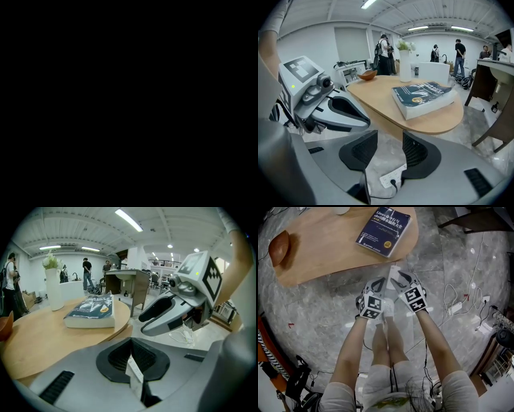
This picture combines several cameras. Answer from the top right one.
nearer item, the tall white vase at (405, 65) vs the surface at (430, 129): surface at (430, 129)
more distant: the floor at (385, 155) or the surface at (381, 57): surface at (381, 57)
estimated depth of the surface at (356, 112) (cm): 13
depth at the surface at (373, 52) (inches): 105
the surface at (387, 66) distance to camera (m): 2.25
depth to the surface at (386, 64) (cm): 221
